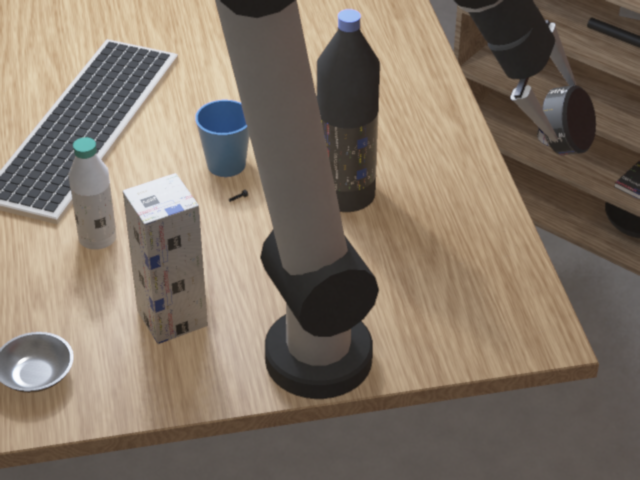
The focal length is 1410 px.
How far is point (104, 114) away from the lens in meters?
2.20

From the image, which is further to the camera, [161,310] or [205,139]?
[205,139]

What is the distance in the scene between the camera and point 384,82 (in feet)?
7.51

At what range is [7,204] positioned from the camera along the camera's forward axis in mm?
2045

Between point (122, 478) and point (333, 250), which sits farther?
point (122, 478)

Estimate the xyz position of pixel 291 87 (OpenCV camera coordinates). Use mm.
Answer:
(-30, -159, 1468)

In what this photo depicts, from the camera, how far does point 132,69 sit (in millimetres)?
2286

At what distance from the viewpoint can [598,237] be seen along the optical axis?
3.38 m

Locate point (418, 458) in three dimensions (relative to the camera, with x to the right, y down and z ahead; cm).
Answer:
(20.3, 45.1, 290.6)

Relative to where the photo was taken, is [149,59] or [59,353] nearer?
[59,353]

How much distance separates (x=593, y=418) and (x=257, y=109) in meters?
1.71

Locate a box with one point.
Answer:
(166, 257)

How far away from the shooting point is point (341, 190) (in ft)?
6.65

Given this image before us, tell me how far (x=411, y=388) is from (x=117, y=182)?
585mm

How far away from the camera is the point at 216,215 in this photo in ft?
6.72

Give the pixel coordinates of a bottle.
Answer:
[91, 197]

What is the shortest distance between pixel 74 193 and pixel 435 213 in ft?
1.71

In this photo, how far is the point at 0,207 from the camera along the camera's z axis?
6.721 ft

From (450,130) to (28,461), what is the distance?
2.789 feet
